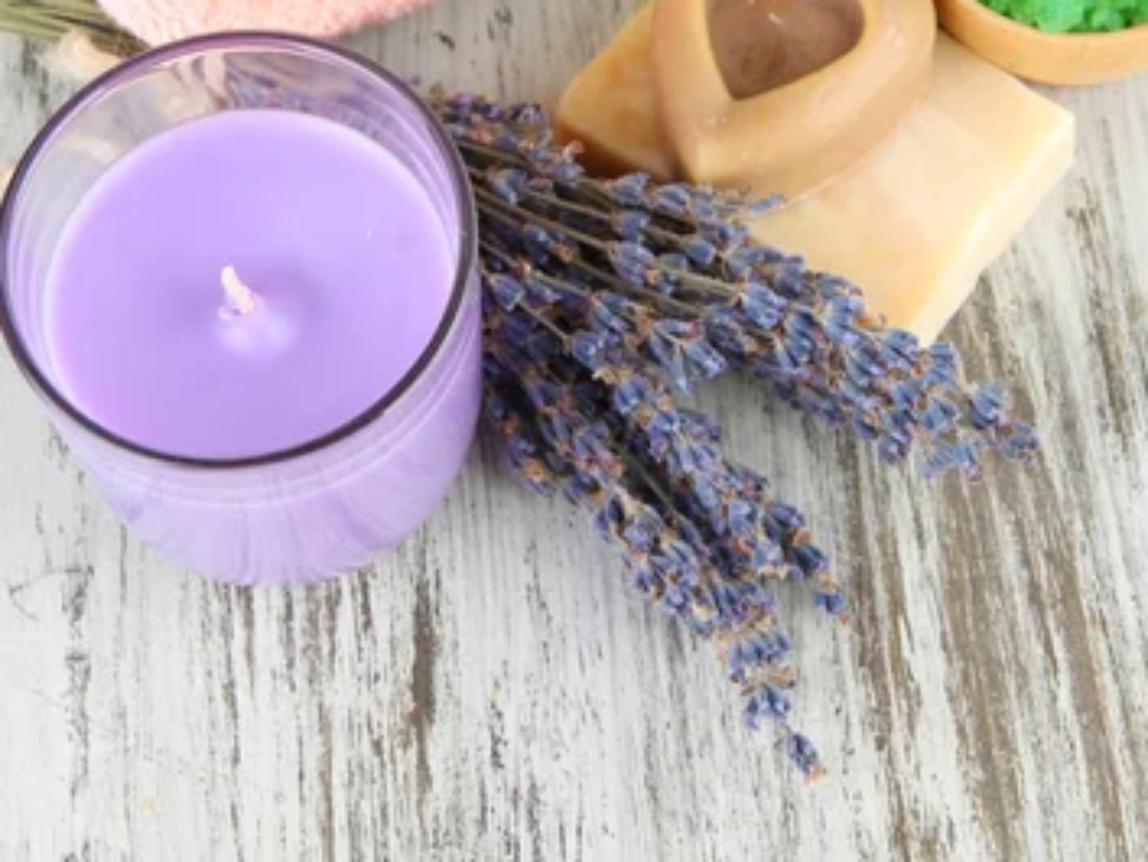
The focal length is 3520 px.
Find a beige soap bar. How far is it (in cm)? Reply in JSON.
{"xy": [889, 193], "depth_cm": 60.6}
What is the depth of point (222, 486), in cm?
52.7
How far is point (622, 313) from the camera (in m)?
0.571
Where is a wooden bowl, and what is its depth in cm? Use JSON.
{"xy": [1026, 37], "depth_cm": 61.2}
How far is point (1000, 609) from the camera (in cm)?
59.4
